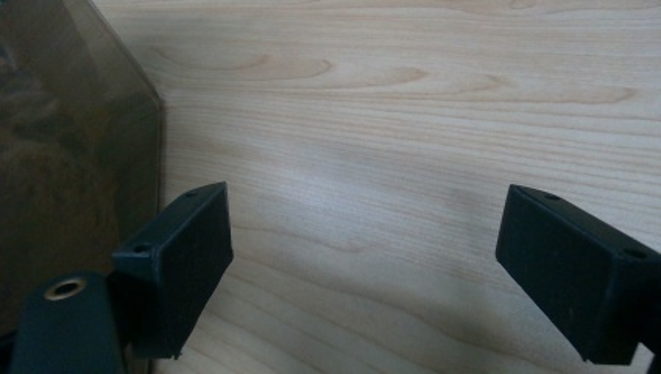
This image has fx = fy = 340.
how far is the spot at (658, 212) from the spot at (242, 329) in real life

0.152m

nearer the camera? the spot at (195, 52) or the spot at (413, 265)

the spot at (413, 265)

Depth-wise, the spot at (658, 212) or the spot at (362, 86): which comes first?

the spot at (658, 212)

